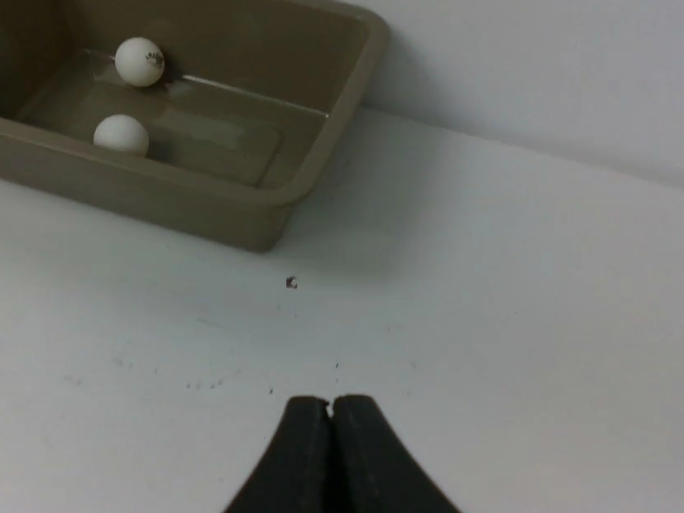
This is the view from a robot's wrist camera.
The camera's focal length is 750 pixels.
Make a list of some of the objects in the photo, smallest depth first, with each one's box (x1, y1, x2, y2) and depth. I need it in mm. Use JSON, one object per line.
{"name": "white ball", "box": [93, 115, 149, 156], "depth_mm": 552}
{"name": "white ball", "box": [114, 37, 165, 87], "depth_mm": 617}

